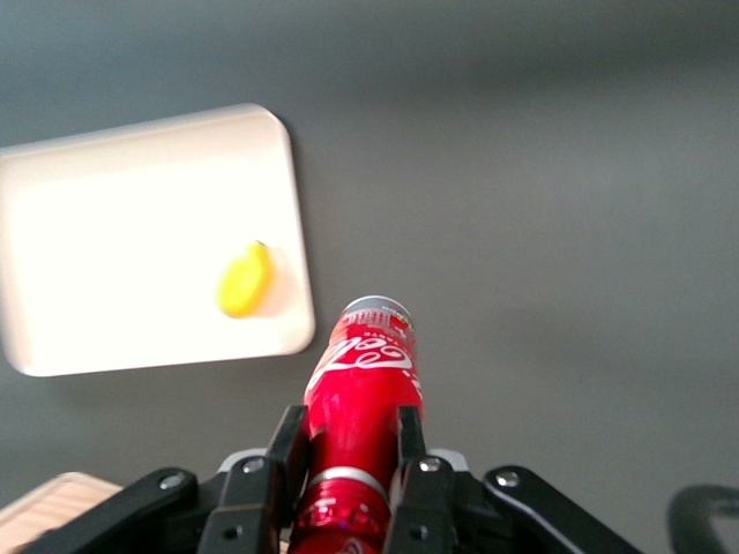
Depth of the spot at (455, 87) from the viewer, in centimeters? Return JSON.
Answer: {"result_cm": 45.4}
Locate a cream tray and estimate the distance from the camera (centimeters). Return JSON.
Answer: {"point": [104, 196], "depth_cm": 50.8}
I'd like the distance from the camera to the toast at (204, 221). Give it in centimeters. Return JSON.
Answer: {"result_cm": null}
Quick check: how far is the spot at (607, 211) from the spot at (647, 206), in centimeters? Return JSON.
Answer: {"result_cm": 3.8}
